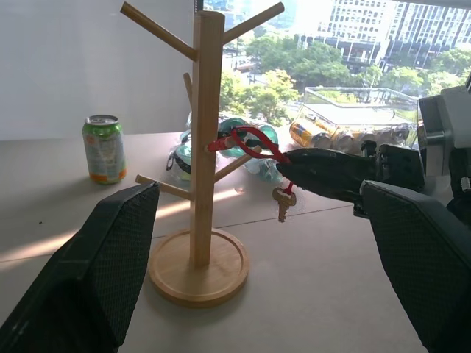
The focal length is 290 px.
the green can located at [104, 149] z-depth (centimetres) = 47.2
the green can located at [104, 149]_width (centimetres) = 5.9
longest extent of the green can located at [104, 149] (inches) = 4.6
